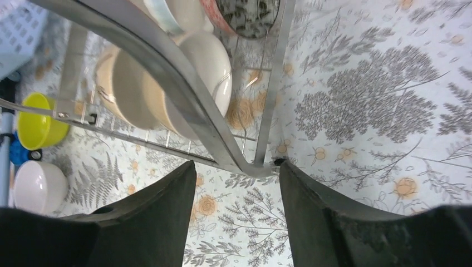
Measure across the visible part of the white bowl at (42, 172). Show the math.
Actual span ~ 10.7 cm
Edge pixels: (14, 182), (66, 193)
Span in pixels = sqrt((66 - 14)**2 + (193 - 182)**2) = 53 px
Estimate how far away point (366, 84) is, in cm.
27.5
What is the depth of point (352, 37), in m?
0.285
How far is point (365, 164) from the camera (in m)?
0.270
